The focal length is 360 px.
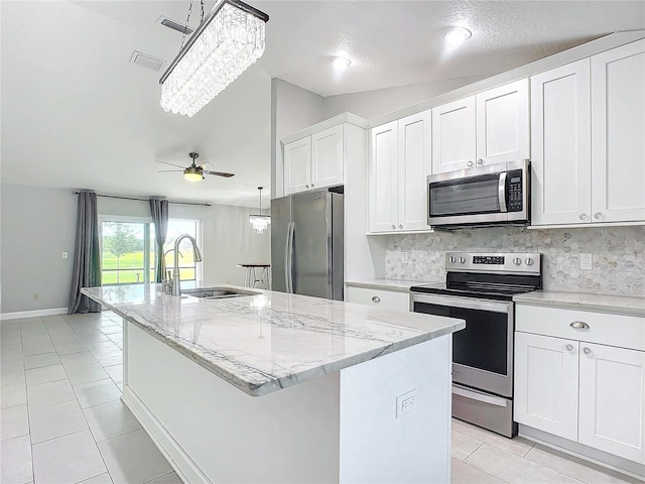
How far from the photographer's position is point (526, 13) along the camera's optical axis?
7.15 ft

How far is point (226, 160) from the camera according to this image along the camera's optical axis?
20.4ft

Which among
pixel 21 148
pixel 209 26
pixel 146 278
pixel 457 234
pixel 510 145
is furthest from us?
pixel 146 278

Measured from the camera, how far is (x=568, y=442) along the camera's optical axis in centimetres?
207

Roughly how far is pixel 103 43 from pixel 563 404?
4488mm

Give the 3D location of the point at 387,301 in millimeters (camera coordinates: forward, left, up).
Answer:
(2984, -537, -496)

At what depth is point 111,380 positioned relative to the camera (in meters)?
3.35

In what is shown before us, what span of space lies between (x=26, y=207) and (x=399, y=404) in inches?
312

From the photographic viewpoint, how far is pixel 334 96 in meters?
4.09

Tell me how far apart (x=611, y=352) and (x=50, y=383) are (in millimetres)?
4285

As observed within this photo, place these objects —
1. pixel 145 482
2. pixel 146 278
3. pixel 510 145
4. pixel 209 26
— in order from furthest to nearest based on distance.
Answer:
1. pixel 146 278
2. pixel 510 145
3. pixel 145 482
4. pixel 209 26

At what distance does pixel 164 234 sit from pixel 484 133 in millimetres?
7255

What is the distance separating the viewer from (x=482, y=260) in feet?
9.40

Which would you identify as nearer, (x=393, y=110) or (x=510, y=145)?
(x=510, y=145)

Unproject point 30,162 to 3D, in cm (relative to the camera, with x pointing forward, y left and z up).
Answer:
(564, 456, 124)

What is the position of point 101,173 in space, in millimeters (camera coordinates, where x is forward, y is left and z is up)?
(6285, 3852, 1184)

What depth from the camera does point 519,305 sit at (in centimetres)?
222

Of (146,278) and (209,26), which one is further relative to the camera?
(146,278)

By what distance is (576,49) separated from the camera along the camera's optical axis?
2.19m

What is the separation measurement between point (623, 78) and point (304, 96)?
282 centimetres

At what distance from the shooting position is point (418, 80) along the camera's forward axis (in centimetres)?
334

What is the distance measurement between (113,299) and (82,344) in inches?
133
